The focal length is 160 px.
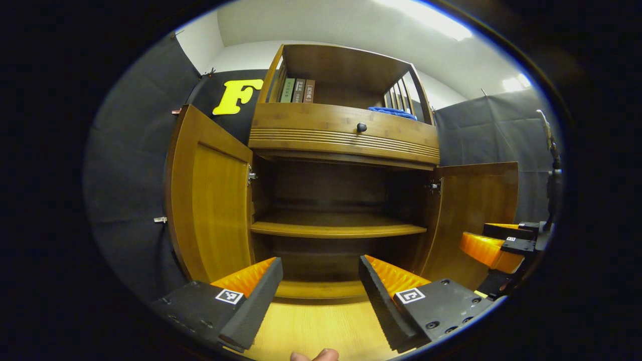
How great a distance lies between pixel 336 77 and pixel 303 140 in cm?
59.9

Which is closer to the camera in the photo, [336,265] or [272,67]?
[272,67]

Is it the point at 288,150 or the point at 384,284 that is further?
the point at 288,150

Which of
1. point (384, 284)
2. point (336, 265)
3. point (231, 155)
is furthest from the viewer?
point (336, 265)

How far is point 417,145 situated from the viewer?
15.24 inches

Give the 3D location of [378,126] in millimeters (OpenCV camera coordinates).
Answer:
(159, -173, 388)

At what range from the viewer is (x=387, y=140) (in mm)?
387

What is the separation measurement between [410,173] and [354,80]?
61.3 centimetres

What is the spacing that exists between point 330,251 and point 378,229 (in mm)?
376

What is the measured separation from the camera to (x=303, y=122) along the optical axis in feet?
1.247

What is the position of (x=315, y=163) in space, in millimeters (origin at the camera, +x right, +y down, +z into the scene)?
(-20, -102, 727)

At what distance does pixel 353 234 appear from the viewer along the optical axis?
1.276 ft

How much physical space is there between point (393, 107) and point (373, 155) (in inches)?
21.00

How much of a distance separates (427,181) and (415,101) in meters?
0.998

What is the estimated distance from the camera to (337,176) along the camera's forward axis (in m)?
0.738

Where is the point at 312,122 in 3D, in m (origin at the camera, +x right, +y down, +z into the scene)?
(-0.019, -0.176, 0.382)

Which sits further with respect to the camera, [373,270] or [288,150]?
[288,150]

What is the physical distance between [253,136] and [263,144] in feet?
0.130

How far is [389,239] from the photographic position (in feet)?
2.118

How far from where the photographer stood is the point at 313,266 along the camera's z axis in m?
0.610

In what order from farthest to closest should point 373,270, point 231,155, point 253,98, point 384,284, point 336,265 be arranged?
1. point 253,98
2. point 336,265
3. point 231,155
4. point 373,270
5. point 384,284

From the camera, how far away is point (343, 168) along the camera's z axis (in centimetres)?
74.2

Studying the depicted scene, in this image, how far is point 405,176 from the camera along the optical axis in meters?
0.578
